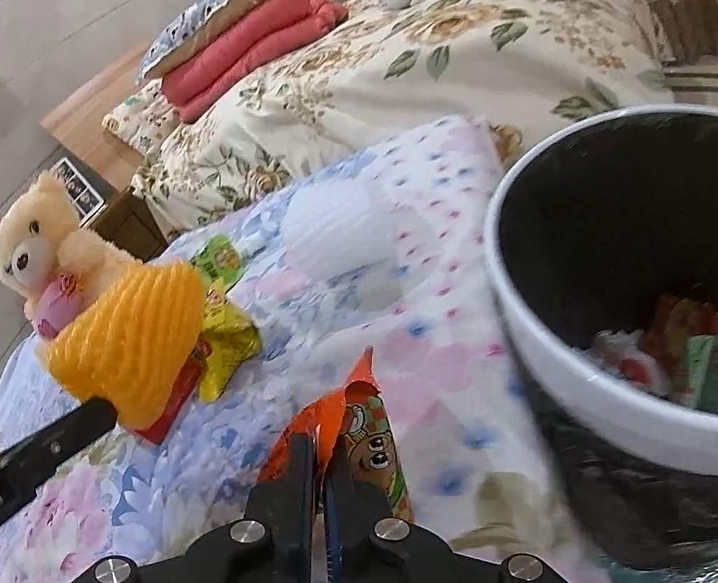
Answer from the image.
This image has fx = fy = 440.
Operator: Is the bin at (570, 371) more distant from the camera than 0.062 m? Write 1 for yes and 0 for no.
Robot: 1
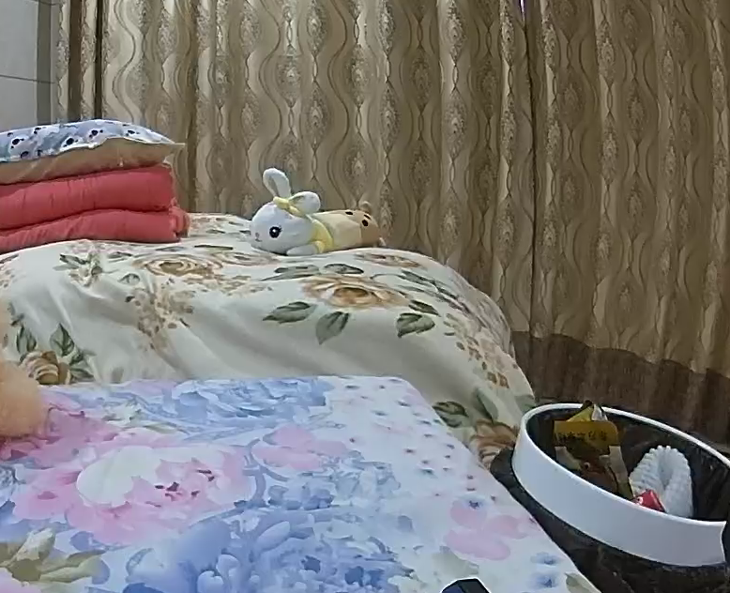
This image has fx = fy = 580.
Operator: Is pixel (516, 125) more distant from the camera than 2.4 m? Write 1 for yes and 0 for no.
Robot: 0
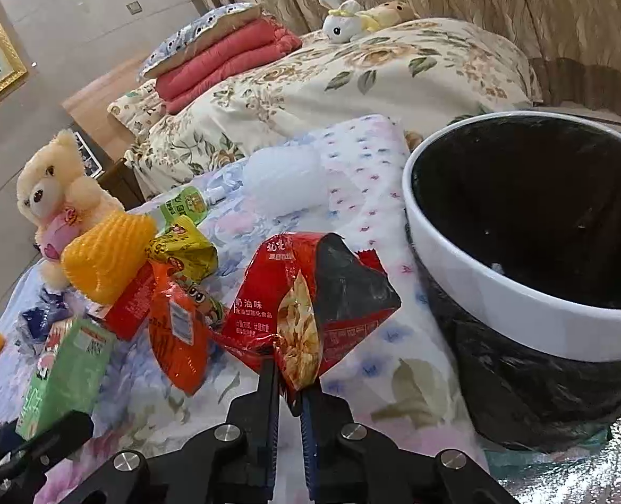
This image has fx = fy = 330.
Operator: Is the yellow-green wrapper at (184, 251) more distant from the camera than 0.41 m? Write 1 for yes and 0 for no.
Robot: 0
